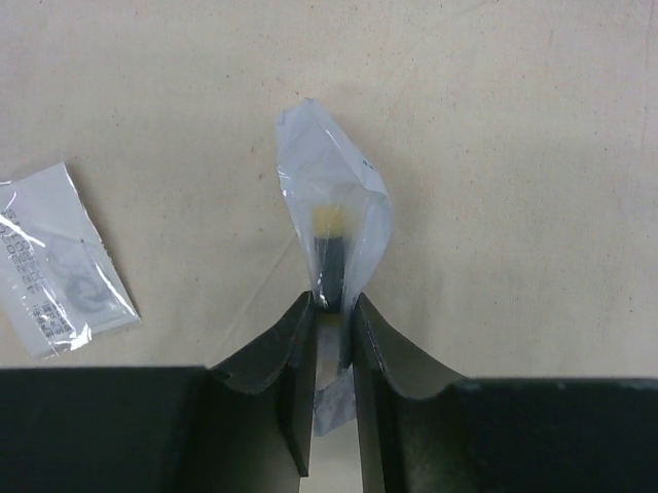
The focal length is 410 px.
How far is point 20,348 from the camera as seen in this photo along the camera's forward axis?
163 millimetres

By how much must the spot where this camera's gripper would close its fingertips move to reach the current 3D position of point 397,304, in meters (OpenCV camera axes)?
(0.024, 0.002, 0.005)

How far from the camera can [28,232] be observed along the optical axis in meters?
0.154

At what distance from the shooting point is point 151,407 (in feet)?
0.105

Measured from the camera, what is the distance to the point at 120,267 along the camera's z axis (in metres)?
0.156

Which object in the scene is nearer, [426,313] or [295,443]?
[295,443]

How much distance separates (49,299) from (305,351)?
0.123 metres

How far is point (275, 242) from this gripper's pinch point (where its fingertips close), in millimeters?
31

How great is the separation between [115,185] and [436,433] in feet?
0.497

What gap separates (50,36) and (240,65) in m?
0.068

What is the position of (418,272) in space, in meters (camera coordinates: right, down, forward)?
(0.031, 0.007, 0.152)

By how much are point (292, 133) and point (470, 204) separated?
0.225 ft

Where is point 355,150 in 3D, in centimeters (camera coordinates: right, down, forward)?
(0.6, -3.5, 13.9)

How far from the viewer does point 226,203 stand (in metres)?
0.149

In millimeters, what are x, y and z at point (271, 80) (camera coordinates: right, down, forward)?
(-23, -60, 141)

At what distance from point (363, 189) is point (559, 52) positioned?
0.277 ft

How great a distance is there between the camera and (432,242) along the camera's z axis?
15.0cm

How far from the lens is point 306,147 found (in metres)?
0.132

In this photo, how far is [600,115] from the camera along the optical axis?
13.9cm

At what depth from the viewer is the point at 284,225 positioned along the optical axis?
150 millimetres

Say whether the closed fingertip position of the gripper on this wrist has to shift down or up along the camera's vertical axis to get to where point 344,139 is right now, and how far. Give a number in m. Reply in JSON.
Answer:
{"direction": "up", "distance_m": 0.057}

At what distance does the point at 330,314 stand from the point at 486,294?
0.063 metres

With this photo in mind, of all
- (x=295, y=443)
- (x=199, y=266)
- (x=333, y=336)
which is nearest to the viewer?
(x=295, y=443)

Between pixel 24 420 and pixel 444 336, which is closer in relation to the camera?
pixel 24 420

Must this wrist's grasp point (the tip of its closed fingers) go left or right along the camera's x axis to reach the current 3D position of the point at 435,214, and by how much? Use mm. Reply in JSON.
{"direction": "right", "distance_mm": 37}

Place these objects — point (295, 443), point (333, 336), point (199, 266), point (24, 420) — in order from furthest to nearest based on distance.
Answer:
point (199, 266) > point (333, 336) > point (295, 443) > point (24, 420)

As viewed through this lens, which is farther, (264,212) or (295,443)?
(264,212)
